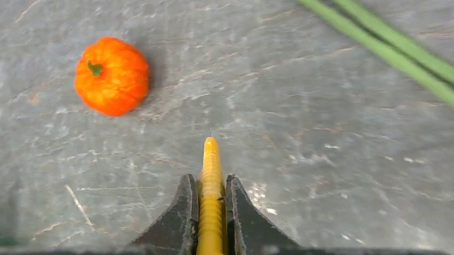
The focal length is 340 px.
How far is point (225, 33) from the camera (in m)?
0.332
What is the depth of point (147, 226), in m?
0.349
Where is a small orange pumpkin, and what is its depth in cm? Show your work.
Pixel: (112, 70)
Opposite edges: (79, 61), (147, 93)
Apparent size = sqrt((147 - 79)^2 + (93 - 61)^2) = 75 px
Physical size: about 7.6 cm
Distance = focal length * physical size / apparent size = 340 * 7.6 / 75 = 34.5 cm
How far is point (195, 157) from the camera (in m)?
0.333
